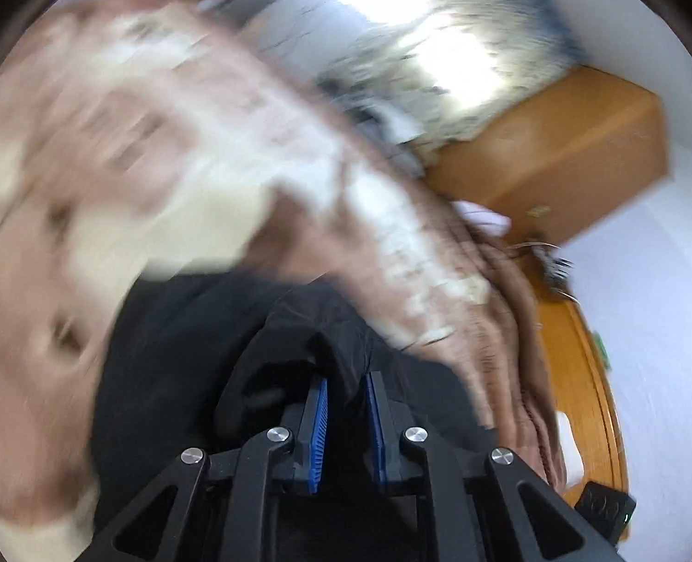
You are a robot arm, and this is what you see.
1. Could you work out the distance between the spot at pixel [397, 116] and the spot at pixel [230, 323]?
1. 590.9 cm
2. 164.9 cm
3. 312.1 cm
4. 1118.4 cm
2
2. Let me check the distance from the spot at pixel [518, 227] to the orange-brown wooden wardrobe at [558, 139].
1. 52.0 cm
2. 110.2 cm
1
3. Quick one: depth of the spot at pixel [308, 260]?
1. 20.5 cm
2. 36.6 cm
2
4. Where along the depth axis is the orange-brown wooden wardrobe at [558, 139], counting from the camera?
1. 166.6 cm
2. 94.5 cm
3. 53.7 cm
2
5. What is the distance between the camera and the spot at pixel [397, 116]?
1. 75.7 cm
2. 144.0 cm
2
